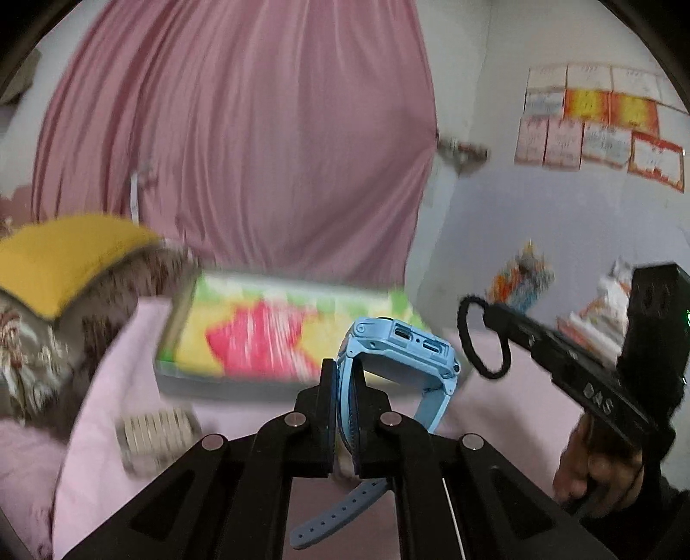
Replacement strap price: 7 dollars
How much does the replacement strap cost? The replacement strap costs 7 dollars.
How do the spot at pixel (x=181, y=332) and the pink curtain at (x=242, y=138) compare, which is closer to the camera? spot at pixel (x=181, y=332)
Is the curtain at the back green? No, it's pink
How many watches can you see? Just one
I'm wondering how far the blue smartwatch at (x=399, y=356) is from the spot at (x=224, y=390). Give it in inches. 6.0
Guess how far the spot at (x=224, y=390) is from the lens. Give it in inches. 7.5
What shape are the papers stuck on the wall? Rectangular
